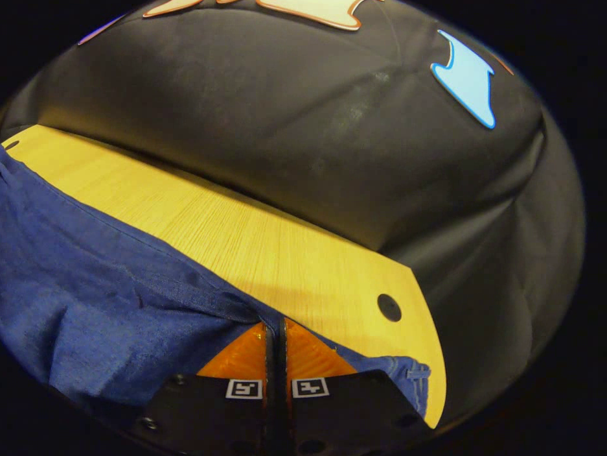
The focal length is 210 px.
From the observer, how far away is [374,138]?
0.764 ft

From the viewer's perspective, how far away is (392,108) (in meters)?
0.203

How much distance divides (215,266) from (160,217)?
9.1 centimetres

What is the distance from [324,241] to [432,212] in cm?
21.6

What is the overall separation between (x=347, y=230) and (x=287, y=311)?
19.7 centimetres

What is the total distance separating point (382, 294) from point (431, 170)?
0.745 ft

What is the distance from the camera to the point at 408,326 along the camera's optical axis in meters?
0.250

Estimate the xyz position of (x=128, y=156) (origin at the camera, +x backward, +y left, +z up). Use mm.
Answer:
(-220, 268, 133)

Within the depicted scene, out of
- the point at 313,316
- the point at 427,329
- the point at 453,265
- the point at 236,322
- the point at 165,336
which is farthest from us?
the point at 453,265

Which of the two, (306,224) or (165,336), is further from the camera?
(306,224)

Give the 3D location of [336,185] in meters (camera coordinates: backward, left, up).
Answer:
(-0.277, -0.046, 0.066)

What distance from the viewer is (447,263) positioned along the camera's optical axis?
1.445 feet

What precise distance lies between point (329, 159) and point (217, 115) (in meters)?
0.150

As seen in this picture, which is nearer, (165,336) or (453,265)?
(165,336)

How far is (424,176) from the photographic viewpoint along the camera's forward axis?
0.902 feet

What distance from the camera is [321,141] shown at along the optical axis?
0.763 feet

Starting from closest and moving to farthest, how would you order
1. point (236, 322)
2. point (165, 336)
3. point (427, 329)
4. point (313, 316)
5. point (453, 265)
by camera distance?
point (165, 336) < point (236, 322) < point (313, 316) < point (427, 329) < point (453, 265)

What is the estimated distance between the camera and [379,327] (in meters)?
0.222

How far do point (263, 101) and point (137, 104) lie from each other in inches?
6.87

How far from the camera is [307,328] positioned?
0.175 m

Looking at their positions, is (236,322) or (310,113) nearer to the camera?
(236,322)

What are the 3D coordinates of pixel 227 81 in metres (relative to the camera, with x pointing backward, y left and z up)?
(-0.161, 0.076, 0.183)

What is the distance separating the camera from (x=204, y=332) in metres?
0.119
